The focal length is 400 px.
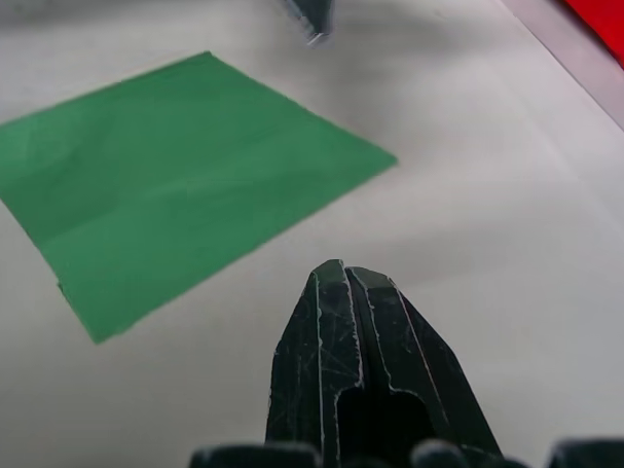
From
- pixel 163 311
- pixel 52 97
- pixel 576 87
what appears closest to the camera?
pixel 163 311

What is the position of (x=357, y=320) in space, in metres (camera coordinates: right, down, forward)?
(0.008, 0.015, 0.068)

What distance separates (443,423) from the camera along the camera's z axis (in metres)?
0.054

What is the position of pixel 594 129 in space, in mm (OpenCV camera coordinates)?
(157, -58, 217)

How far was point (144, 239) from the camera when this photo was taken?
137 millimetres

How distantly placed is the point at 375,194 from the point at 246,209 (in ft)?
0.171

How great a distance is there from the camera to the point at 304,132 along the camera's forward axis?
0.175 metres

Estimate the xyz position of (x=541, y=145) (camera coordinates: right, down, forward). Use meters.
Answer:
(0.118, -0.046, 0.203)

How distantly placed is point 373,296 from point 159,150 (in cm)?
12.3

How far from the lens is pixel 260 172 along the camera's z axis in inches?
6.32

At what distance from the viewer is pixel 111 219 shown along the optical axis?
141 mm

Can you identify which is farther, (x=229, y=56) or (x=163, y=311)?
(x=229, y=56)

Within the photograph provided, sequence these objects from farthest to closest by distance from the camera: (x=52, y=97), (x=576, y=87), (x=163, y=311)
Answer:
(x=576, y=87) > (x=52, y=97) > (x=163, y=311)

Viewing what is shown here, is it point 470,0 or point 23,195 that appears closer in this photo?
point 23,195

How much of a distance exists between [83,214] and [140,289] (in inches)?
1.52

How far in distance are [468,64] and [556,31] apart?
7.9cm

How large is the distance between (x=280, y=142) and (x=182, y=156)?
40mm

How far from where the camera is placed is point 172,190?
0.150 metres

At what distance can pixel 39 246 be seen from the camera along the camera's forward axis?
13.3 cm

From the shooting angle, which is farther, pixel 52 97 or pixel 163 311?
pixel 52 97

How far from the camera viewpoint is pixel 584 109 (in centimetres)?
22.5

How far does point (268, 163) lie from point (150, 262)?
6.1 centimetres

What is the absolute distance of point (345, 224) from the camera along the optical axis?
15.3 centimetres
